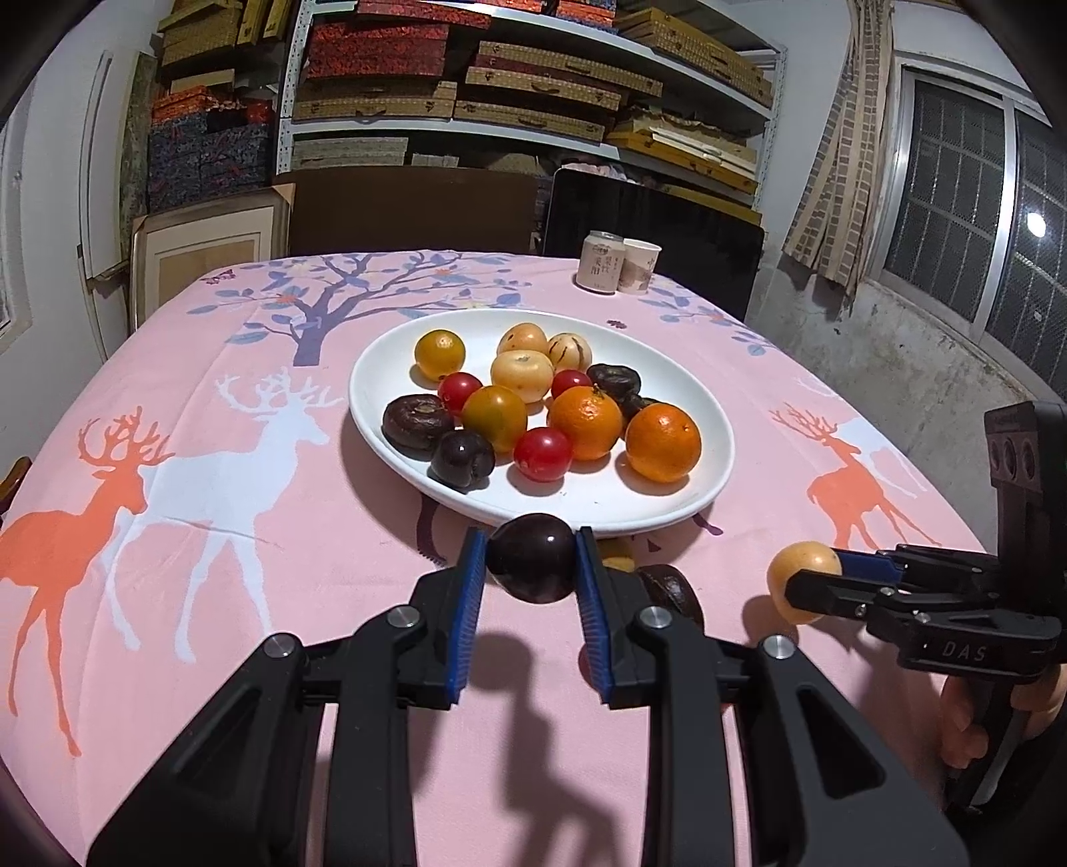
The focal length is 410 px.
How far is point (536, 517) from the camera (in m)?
0.125
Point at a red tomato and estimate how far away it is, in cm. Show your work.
Pixel: (542, 455)
Endpoints: (521, 436), (565, 472)
Size in the image = sqrt((565 - 521)^2 + (472 - 436)^2) = 57 px
True size: about 3.0 cm
Distance = focal length * true size / size in the image = 410 * 3.0 / 57 = 21.6 cm
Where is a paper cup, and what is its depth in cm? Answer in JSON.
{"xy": [642, 254], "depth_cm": 57.7}
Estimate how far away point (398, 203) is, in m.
1.126
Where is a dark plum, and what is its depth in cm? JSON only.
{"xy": [531, 552], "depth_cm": 11.3}
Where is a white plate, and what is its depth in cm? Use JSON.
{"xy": [601, 495], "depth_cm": 22.8}
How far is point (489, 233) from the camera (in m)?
1.266
